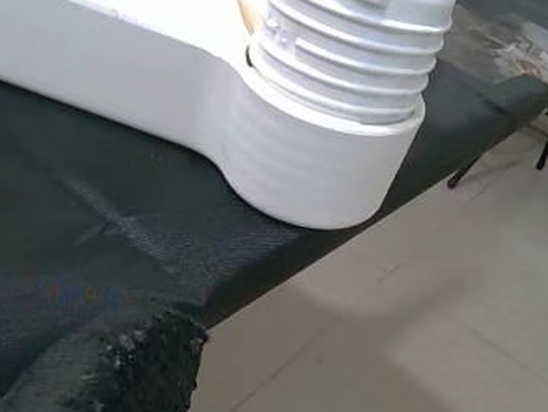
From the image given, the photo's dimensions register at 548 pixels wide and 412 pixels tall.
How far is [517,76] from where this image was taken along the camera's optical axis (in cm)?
41.9

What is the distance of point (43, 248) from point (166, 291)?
36mm

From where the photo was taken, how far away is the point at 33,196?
0.707 feet

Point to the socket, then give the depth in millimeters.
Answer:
(324, 127), 203 millimeters

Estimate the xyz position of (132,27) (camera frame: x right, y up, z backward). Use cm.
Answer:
(-4.6, 5.8, -23.0)

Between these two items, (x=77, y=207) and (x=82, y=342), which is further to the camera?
(x=77, y=207)

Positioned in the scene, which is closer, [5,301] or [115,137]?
[5,301]

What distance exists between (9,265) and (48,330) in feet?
0.086

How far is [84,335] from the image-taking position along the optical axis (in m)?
0.081

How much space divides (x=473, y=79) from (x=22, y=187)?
270 mm

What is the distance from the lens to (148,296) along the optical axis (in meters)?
0.196

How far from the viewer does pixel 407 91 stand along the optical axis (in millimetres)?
211

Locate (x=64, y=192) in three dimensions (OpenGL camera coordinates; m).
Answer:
(-0.066, 0.004, -0.221)

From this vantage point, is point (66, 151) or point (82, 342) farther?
point (66, 151)

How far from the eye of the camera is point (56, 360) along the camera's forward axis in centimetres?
7.5

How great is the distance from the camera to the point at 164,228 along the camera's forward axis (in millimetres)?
220

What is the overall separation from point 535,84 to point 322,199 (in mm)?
259

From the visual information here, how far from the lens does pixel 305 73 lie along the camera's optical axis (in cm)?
20.4
